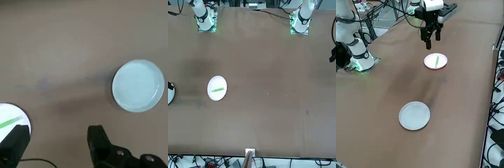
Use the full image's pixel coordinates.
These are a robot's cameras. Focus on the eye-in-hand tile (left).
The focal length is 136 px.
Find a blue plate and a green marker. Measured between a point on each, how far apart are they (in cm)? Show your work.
Blue plate: at (138, 86), depth ≈ 48.2 cm
Green marker: at (6, 124), depth ≈ 49.7 cm
Offset across the image ≈ 49.8 cm
Depth offset = 49.7 - 48.2 = 1.5 cm
Total distance = √(offset across the image² + depth offset²) = √(49.8² + 1.5²) = 49.8 cm
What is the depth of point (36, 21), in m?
0.47
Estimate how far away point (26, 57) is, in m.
0.48
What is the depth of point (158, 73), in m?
0.47
